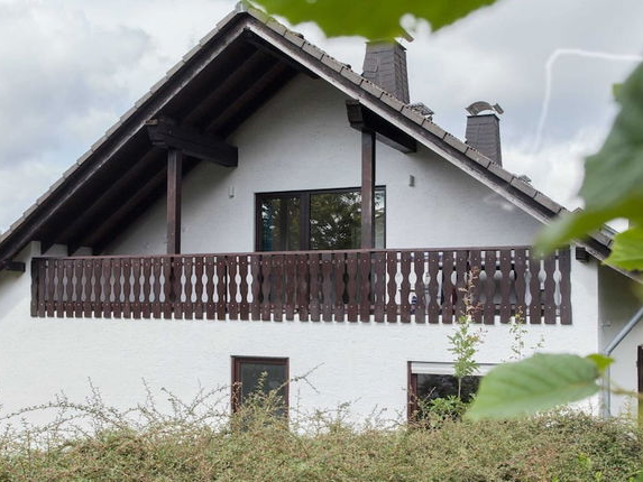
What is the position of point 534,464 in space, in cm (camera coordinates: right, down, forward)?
(136, 143, 551)

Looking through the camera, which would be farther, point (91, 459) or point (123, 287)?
point (123, 287)

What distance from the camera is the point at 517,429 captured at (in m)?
6.33

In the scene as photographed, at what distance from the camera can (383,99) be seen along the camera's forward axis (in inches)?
351

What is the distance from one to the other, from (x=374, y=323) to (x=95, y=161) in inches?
153

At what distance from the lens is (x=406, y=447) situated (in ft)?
19.1

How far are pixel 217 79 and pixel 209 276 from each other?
2394mm

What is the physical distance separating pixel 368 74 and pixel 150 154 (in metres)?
3.22

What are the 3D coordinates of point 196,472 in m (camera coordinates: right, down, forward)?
(-0.74, 1.38, 5.05)

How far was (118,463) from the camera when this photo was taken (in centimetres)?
510

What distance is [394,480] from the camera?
17.1 feet

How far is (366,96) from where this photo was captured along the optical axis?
9.10 meters

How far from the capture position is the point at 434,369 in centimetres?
906

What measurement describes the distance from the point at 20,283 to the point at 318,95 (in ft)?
15.4

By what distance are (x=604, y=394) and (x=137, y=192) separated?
37.9ft

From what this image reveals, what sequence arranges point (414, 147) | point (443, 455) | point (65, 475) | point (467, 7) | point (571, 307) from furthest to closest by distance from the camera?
point (414, 147), point (571, 307), point (443, 455), point (65, 475), point (467, 7)

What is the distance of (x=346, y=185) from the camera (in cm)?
1068

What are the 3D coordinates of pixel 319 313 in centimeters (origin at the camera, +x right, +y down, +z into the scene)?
(-3, 80, 946)

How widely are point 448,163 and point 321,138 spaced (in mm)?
1702

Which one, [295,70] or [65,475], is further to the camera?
[295,70]

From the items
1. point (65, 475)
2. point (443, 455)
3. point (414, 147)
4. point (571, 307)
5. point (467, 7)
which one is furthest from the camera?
point (414, 147)

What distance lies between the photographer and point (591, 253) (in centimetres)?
809

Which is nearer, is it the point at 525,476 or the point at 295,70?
the point at 525,476
